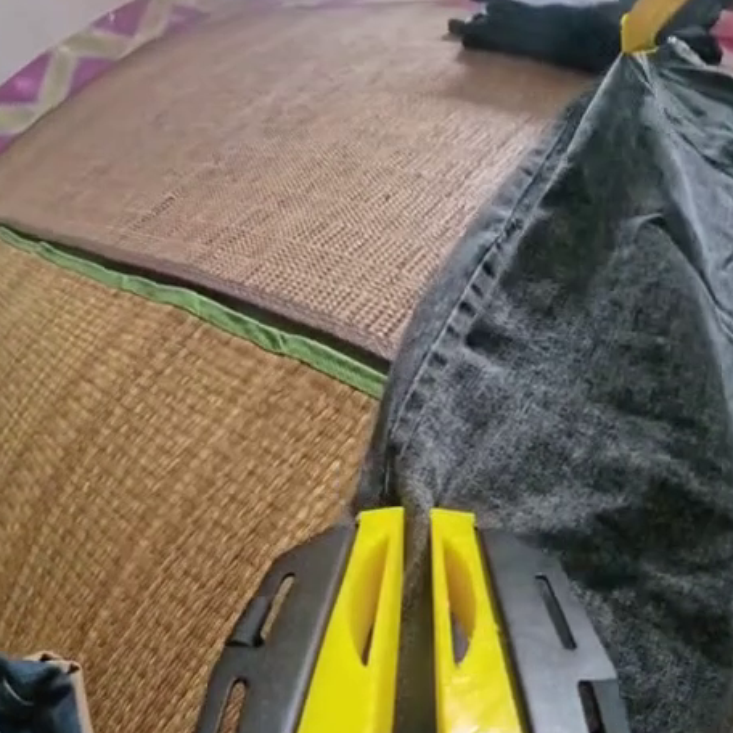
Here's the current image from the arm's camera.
**Estimate how far the point at [139, 331] lies from the point at [159, 664] in the physical scene. Answer in centimeters. No need to be exact. Don't use digits.**
thirty-six centimetres

**Could you check if the point at [139, 331] is closer to the camera than 22 centimetres? (Y/N)**
N

**Tell me the distance between the camera and the point at [188, 692]. Answer in centimeters. No need to be exact. Don't use digits.**
twenty-six centimetres

**Judging by depth only, is the point at [66, 475] nearer to the viewer than the point at [159, 664]? (Y/N)**
N

**how far away is the point at [285, 502] from the camera in this shot
Answer in centimeters. No need to be exact. Don't use digits.**
thirty-four centimetres

**distance from the point at [269, 249] to the point at [42, 635], in centimeters? No need to be exact. Don't use digits.**
forty-seven centimetres

**Please report the distance between the lens and the point at [269, 249]. Answer in centimeters. No need to be exact. Don't use digits.**
fifty-four centimetres

**For this image, determine the depth of the point at [42, 635]. Answer in centimeters. No need to be exact. Don't use digits.**
thirty-one centimetres

